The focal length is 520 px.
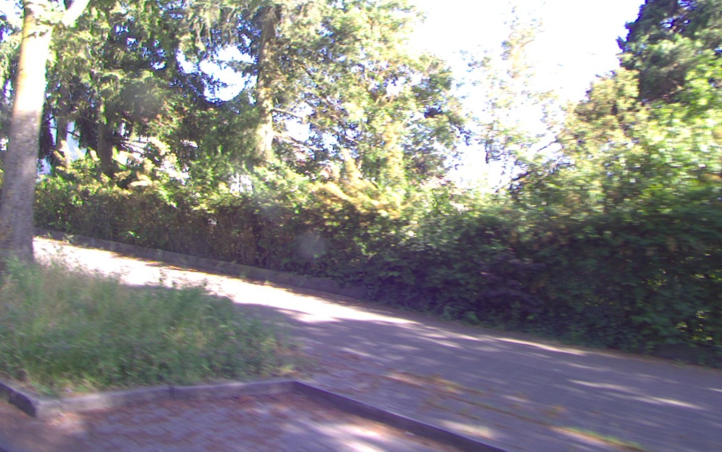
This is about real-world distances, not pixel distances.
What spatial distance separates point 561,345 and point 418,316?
2383mm

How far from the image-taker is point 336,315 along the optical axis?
8060mm

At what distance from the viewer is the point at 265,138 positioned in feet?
47.2

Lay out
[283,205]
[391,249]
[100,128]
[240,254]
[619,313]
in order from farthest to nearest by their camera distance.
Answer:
[100,128] → [240,254] → [283,205] → [391,249] → [619,313]

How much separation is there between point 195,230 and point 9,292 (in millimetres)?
6993

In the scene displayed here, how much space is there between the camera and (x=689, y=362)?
277 inches

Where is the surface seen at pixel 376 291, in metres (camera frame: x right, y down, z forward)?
(0.29, 1.19, 9.83)

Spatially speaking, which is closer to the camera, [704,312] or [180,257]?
[704,312]

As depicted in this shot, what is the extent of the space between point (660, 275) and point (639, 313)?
0.64 metres

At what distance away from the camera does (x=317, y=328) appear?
6890 mm

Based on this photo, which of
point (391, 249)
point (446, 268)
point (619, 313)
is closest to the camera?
point (619, 313)

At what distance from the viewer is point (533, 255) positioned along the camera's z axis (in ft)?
26.8

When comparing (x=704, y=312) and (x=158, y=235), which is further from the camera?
(x=158, y=235)

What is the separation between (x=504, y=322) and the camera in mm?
8487

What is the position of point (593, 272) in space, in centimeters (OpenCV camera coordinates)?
(356, 69, 788)

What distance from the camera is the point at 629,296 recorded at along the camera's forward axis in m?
7.53

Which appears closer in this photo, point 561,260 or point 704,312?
point 704,312

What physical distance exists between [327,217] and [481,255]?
3.04 meters

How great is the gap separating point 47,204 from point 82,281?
1225 centimetres

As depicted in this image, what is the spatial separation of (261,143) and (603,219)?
904 cm

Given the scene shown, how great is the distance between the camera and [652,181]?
7.65 metres

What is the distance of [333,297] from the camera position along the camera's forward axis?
32.6ft

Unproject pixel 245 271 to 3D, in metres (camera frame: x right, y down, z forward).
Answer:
(-2.58, 0.99, 11.66)
